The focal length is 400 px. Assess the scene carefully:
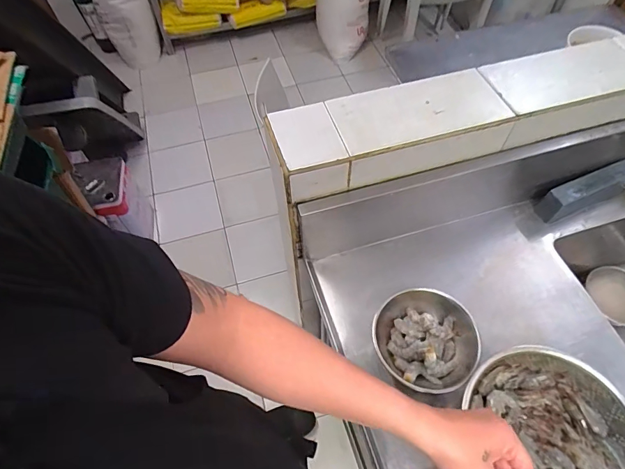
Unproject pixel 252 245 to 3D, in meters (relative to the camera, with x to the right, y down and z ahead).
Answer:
(-0.299, 0.054, 1.992)

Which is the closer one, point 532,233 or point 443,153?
point 443,153

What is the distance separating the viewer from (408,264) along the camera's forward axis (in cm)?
81.6

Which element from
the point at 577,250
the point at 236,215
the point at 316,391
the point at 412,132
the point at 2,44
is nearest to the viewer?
the point at 316,391

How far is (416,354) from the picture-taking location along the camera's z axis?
2.203ft

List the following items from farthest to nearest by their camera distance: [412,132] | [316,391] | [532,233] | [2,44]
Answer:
1. [2,44]
2. [532,233]
3. [412,132]
4. [316,391]

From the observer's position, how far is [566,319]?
29.45 inches

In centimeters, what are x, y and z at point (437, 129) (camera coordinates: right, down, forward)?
(21.3, -17.9, 67.9)

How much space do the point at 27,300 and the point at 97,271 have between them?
0.183 ft

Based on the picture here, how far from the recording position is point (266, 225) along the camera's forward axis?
80.54 inches

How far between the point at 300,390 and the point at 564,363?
17.84 inches

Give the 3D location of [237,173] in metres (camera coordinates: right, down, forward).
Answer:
(-0.431, -0.351, 2.286)

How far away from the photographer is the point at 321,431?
1.432 m

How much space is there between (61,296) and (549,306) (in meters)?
0.807

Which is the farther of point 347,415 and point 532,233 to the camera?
point 532,233

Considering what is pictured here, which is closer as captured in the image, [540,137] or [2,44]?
[540,137]

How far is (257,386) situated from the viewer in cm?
45.2

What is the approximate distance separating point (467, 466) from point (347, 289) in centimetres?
41.3

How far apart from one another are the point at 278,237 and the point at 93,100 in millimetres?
1090

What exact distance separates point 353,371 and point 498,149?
0.516m

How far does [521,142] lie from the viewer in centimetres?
73.6

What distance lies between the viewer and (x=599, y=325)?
29.18 inches

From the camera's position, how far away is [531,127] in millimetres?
713
